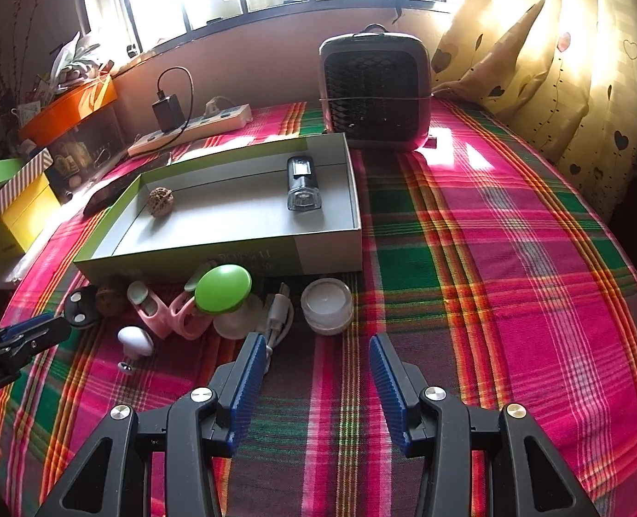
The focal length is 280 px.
Q: What's the depth to pixel (286, 88) in centimeters? Number only.
A: 51.7
Q: Tell me how far into the scene pixel (281, 111) sits, measured from the camera. Measure in centimeters. Number only.
A: 46.7
Q: i need the depth for pixel (473, 217)
Measure in centimeters. Number only.
A: 20.1
Q: Please estimate how far pixel (310, 195) lies from pixel (446, 81). Measure in centimeters. Number only.
A: 43.5
Q: From where this photo was taken, how far away is pixel (305, 495) in centimeters? Number only.
A: 9.2
Q: Check which of pixel (446, 81) and pixel (310, 195) is farther from the camera.
A: pixel (446, 81)
